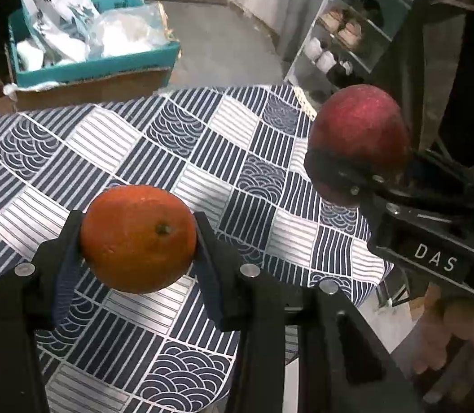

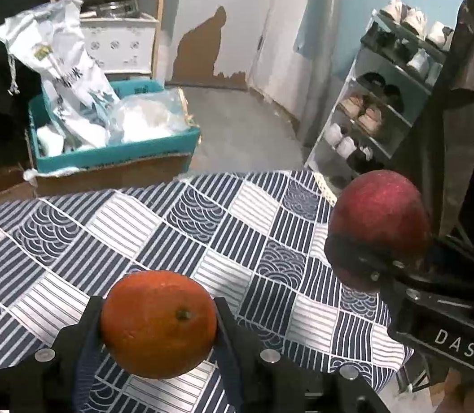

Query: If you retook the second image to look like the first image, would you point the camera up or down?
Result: down
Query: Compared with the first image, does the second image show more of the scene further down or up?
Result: up
